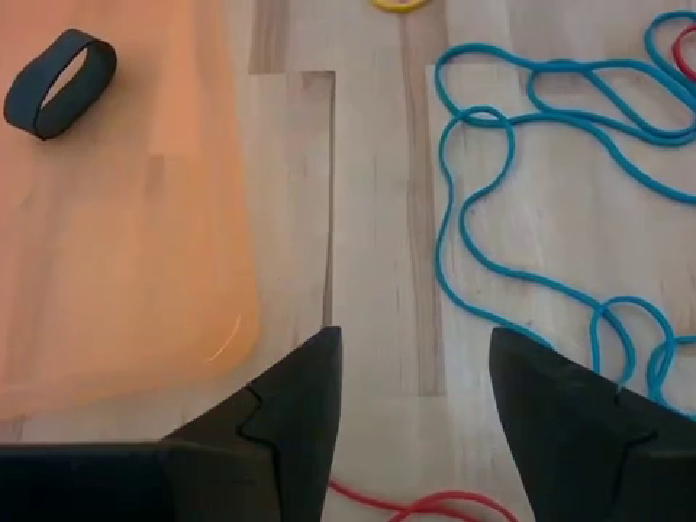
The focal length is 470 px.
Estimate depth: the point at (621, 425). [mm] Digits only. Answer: 60
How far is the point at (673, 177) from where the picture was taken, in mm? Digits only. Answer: 193
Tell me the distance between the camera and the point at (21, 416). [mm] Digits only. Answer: 187
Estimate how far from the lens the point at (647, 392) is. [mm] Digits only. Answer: 165
